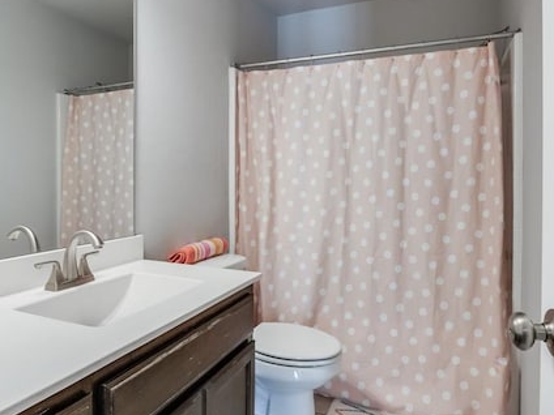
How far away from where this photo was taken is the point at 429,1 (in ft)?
8.75

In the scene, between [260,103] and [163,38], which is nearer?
[163,38]

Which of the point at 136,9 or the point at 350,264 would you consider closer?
the point at 136,9

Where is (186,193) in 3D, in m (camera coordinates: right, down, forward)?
(-0.46, -0.07, 1.92)

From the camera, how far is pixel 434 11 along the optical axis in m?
2.66

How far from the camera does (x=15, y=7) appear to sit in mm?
1133

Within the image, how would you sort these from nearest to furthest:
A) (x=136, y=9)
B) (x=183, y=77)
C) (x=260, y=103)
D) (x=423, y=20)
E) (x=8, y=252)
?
(x=8, y=252) < (x=136, y=9) < (x=183, y=77) < (x=260, y=103) < (x=423, y=20)

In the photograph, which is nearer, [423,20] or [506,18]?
[506,18]

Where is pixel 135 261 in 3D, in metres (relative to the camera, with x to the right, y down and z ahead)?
(-0.59, 0.22, 1.59)

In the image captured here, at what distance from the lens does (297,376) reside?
5.46ft

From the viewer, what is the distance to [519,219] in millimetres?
1813

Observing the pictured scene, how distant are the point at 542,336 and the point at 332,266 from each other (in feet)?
5.09

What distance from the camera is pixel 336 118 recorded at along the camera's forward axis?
208cm

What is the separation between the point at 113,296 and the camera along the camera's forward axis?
131 centimetres

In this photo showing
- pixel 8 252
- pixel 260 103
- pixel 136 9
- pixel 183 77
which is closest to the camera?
pixel 8 252

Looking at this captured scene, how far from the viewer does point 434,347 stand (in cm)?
196

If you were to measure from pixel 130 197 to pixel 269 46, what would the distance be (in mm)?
1850

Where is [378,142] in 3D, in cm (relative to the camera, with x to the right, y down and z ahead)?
(52, -34, 201)

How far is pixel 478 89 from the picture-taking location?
1.85 m

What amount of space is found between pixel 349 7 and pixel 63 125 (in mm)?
2312

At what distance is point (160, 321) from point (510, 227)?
174cm

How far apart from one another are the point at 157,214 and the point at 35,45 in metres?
0.81

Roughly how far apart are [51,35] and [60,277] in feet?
2.67
